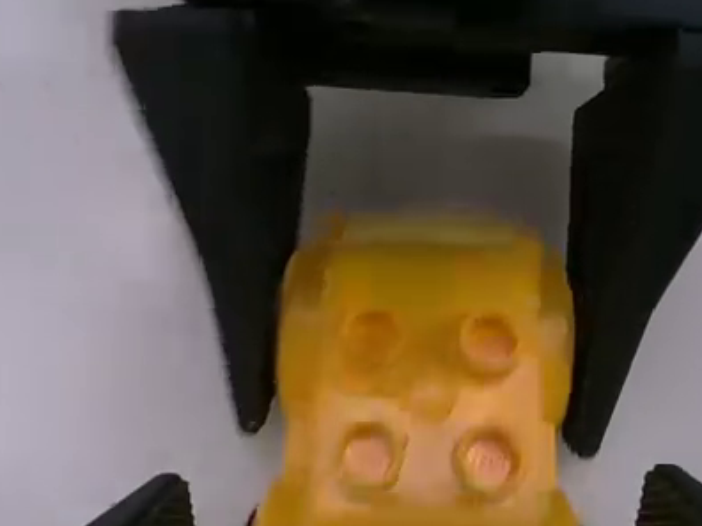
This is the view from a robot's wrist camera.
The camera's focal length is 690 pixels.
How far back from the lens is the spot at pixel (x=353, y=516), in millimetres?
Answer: 91 mm.
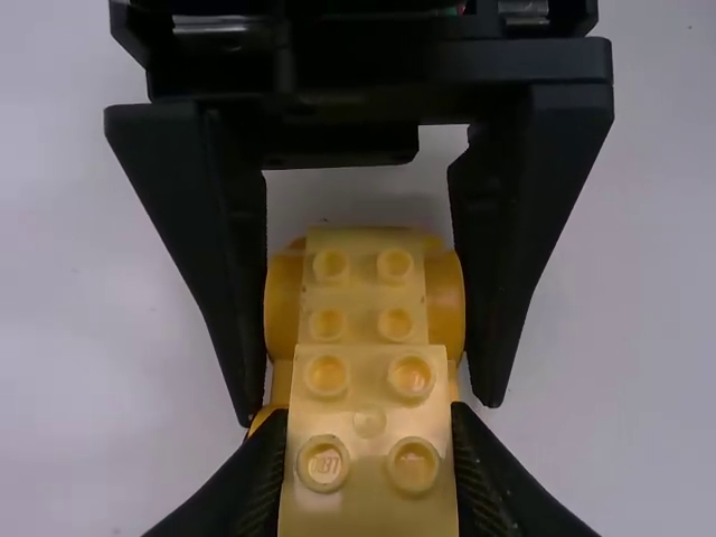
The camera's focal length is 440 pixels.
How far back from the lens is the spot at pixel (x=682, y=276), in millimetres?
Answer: 155 mm.
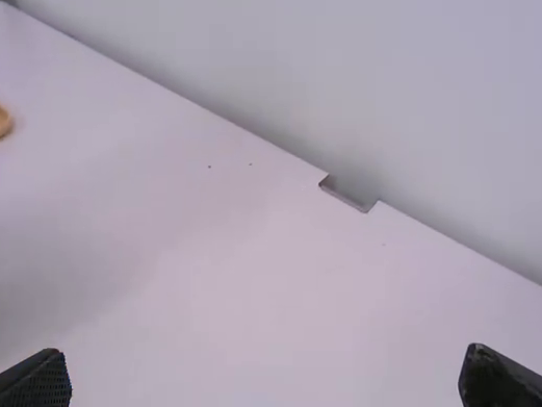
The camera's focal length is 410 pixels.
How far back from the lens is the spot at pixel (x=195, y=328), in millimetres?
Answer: 321 mm.
